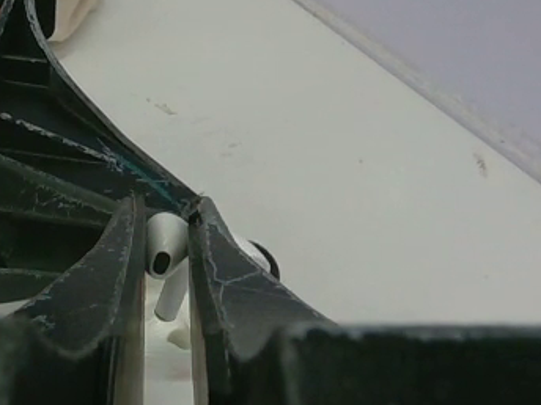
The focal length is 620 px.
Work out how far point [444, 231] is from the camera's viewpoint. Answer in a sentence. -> From the lens, point [444, 231] is about 51.0 cm away.
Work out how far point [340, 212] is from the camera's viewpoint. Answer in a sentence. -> From the lens, point [340, 212] is about 48.7 cm away.
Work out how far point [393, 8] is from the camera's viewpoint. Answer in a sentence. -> From the lens, point [393, 8] is about 63.6 cm away.
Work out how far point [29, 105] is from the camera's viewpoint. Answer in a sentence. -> From the lens, point [29, 105] is about 19.5 cm away.
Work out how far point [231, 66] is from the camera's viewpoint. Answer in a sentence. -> From the lens, point [231, 66] is about 57.8 cm away.
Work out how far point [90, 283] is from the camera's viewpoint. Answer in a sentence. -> From the lens, point [90, 283] is about 9.0 cm away.
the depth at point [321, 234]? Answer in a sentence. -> Point [321, 234] is at a depth of 46.3 cm.
